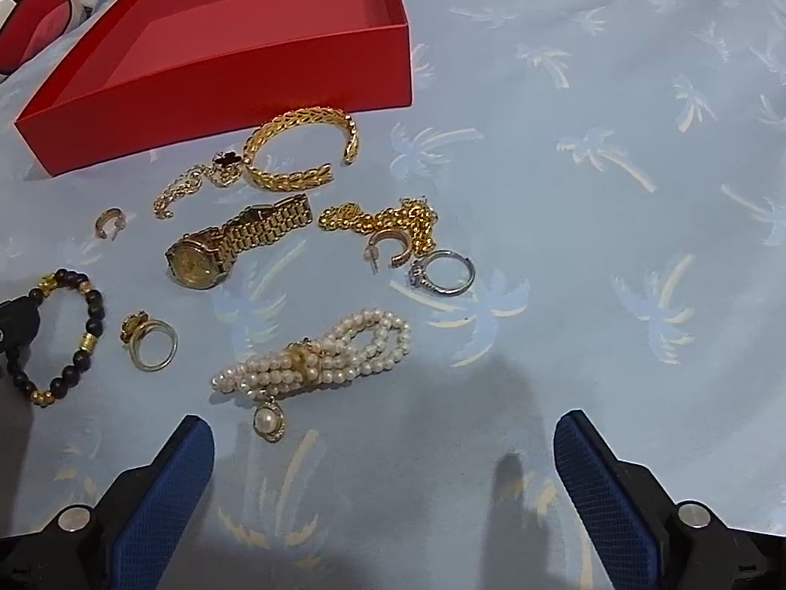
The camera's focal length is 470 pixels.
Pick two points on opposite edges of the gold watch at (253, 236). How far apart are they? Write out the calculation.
Physical size ≈ 6.5 cm
Edge pixels: (170, 273), (311, 211)
Apparent size = √((311 − 170)² + (273 − 211)²) = 154 px
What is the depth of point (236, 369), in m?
0.142
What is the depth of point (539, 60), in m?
0.261
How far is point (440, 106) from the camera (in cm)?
23.7
